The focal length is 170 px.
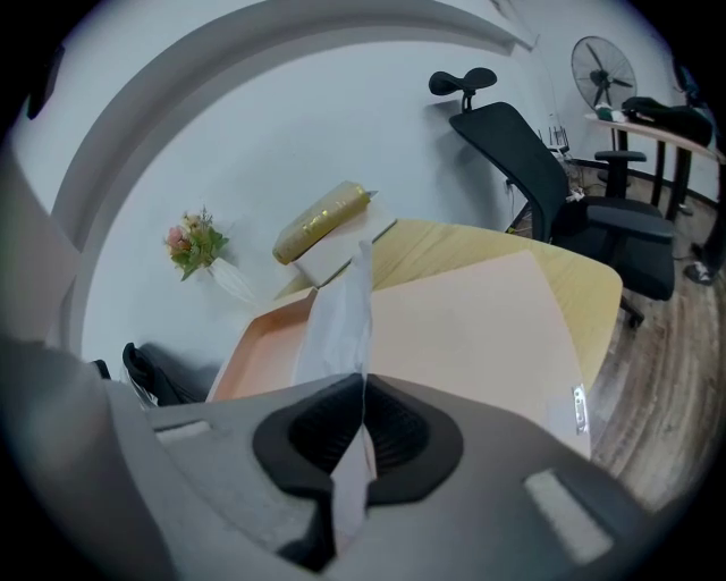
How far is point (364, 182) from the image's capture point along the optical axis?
525 mm

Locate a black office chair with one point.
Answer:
(546, 158)

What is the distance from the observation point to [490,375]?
11.0 cm

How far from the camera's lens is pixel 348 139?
1.460 feet

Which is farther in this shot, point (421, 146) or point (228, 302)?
point (421, 146)

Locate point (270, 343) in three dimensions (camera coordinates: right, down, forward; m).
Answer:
(-0.198, 0.114, 0.332)

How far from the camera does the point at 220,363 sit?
0.540 m

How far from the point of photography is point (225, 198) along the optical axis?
0.373m

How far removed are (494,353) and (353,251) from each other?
1.069 ft

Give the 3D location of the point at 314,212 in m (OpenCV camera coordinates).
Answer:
(-0.102, -0.163, 0.336)

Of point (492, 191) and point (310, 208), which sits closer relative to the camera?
point (310, 208)

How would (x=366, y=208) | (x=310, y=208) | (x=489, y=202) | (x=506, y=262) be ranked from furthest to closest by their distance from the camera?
(x=489, y=202)
(x=310, y=208)
(x=366, y=208)
(x=506, y=262)

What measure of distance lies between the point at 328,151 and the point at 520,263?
56.9 centimetres

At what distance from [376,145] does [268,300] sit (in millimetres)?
618

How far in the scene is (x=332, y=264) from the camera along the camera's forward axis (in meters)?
0.373

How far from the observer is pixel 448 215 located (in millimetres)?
733

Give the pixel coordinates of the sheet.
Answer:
[339, 318]

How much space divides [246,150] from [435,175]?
0.700 m

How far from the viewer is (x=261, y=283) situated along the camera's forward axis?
0.513 m
